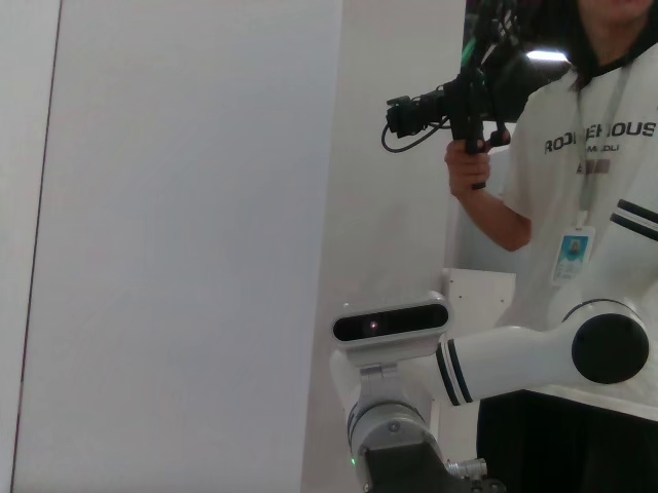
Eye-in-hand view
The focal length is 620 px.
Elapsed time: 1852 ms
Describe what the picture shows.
A white robot arm with a sensor bar sits in front of pale panels while a person in a light printed shirt holds up a black device.
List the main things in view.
robot arm, person, handheld device, badge, pale panels
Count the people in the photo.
There is one person, only partly in view.
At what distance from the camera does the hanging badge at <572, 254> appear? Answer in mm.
~1052 mm.
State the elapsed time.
1852 ms
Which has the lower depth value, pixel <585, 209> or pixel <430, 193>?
Pixel <585, 209>.
